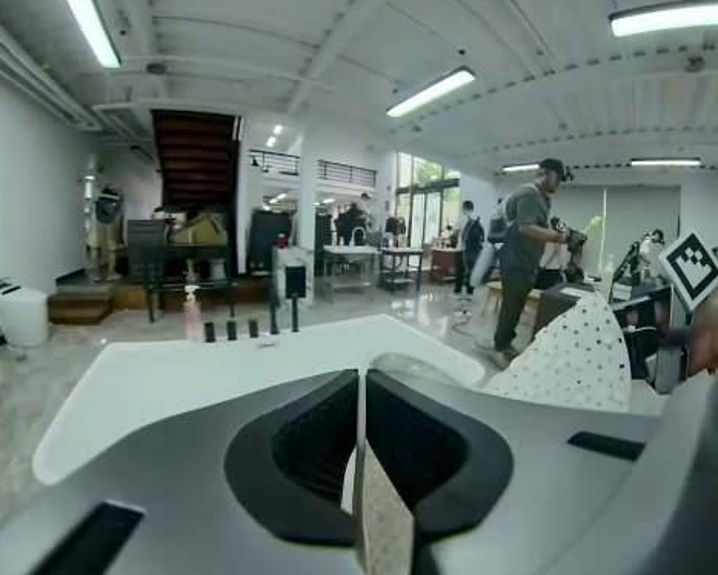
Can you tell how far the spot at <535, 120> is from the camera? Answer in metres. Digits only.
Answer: 2.46
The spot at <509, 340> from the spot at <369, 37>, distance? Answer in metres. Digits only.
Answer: 3.19
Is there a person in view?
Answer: Yes
